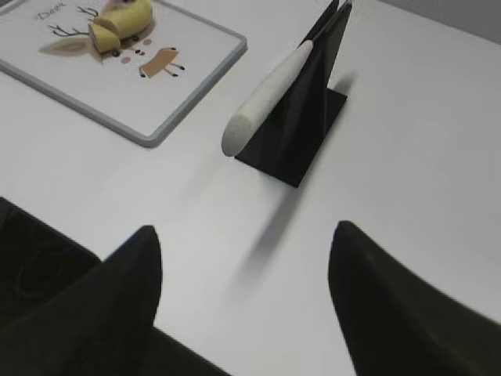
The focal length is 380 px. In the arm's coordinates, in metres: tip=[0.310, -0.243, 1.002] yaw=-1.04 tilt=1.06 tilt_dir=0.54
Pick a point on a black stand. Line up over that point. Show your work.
Black stand: at (301, 126)
Spot straight below the gripper: below the picture
Gap right in the picture ≈ 0.062 m
Gap up in the picture ≈ 0.248 m
Picture right, in the arm's axes = (cos(yaw), sin(yaw)) = (cos(-1.04), sin(-1.04)) = (0.506, -0.862)
Picture up, in the arm's axes = (-sin(yaw), cos(yaw)) = (0.862, 0.506)
Move = gap right × picture right + gap up × picture up = 0.062 × (0.506, -0.862) + 0.248 × (0.862, 0.506) = (0.245, 0.072) m
New position = tip + move = (0.310, -0.243) + (0.245, 0.072) = (0.555, -0.171) m
Length of the move = √(0.245² + 0.072²) = 0.255 m
Lined up already (within 0.02 m)? 0.255 ≥ 0.02, so no
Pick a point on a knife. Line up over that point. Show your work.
Knife: at (270, 91)
Spot straight below the gripper: below the picture
Gap right in the picture ≈ 0.017 m
Gap up in the picture ≈ 0.164 m
Picture right, in the arm's axes = (cos(yaw), sin(yaw)) = (cos(-1.04), sin(-1.04)) = (0.506, -0.862)
Picture up, in the arm's axes = (-sin(yaw), cos(yaw)) = (0.862, 0.506)
Move = gap right × picture right + gap up × picture up = 0.017 × (0.506, -0.862) + 0.164 × (0.862, 0.506) = (0.150, 0.068) m
New position = tip + move = (0.310, -0.243) + (0.150, 0.068) = (0.460, -0.175) m
Length of the move = √(0.150² + 0.068²) = 0.165 m
Lined up already (within 0.02 m)? 0.165 ≥ 0.02, so no
